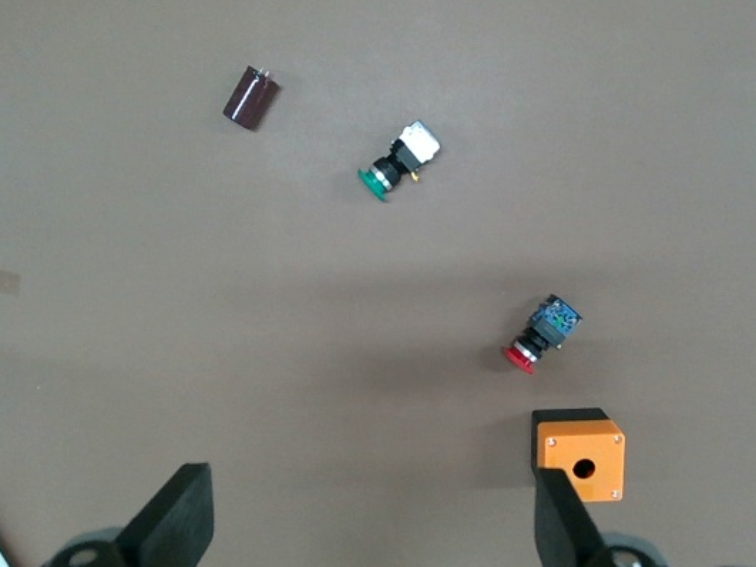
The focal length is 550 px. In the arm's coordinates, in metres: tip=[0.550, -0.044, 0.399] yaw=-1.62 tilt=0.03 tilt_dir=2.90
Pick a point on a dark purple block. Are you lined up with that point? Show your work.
Dark purple block: pixel (251, 99)
Spot straight below the gripper: (402, 280)
Error right in the picture ~ -0.138 m
Error up in the picture ~ 0.175 m
Picture right, in the arm's axes = (cos(yaw), sin(yaw)) = (cos(-1.62), sin(-1.62)) = (-0.049, -0.999)
Picture up, in the arm's axes = (-sin(yaw), cos(yaw)) = (0.999, -0.049)
Move = error right * picture right + error up * picture up = -0.138 * (-0.049, -0.999) + 0.175 * (0.999, -0.049) = (0.182, 0.129) m
New position = tip + move = (0.550, -0.044) + (0.182, 0.129) = (0.732, 0.085) m
Distance to move = sqrt(0.182**2 + 0.129**2) = 0.223 m
Lined up (within 0.02 m)? 0.223 >= 0.02, so no
